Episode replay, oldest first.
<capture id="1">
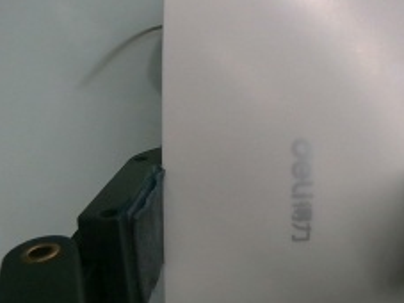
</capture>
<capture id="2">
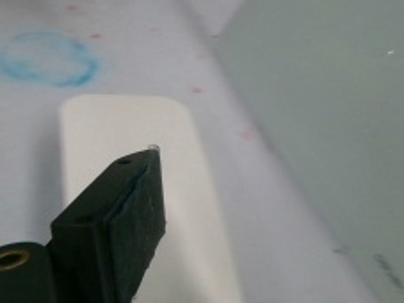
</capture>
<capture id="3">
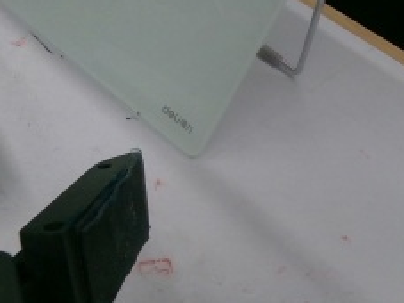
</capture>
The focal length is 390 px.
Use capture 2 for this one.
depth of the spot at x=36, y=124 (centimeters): 20.9
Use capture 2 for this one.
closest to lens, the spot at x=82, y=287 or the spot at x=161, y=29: spot at x=82, y=287
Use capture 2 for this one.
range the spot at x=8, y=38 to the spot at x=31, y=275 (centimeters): 21.3
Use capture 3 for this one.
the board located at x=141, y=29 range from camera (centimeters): 21.9
